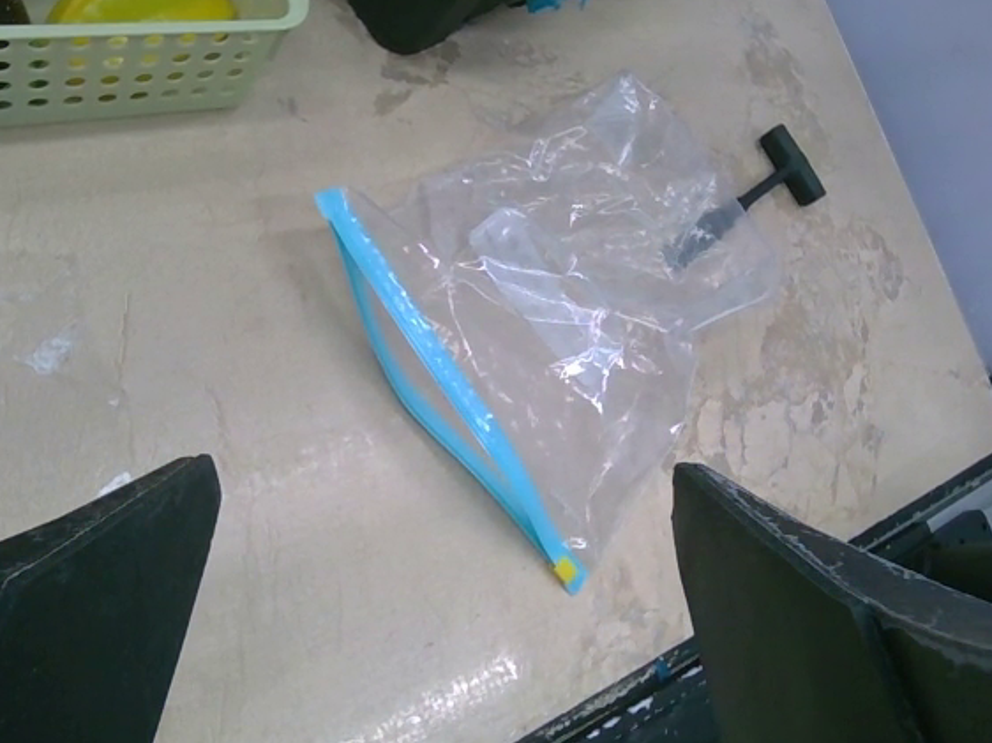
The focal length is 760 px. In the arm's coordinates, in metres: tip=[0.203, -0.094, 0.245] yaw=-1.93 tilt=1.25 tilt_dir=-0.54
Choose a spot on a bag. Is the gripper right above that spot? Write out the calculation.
Bag: pixel (562, 323)
Where the gripper would land: (209, 568)
Gap right in the image ~ 0.197 m
Gap up in the image ~ 0.160 m
Image right, in the arm's axes = (cos(yaw), sin(yaw)) = (cos(-1.93), sin(-1.93)) = (-0.352, -0.936)
Image up, in the arm's axes = (-sin(yaw), cos(yaw)) = (0.936, -0.352)
Move = gap right * image right + gap up * image up = 0.197 * (-0.352, -0.936) + 0.160 * (0.936, -0.352) = (0.080, -0.241) m
Goal = tip + move = (0.203, -0.094) + (0.080, -0.241) = (0.283, -0.335) m
Length of the move = sqrt(0.080**2 + (-0.241)**2) = 0.254 m
Lined up (within 0.02 m)? 0.254 >= 0.02, so no
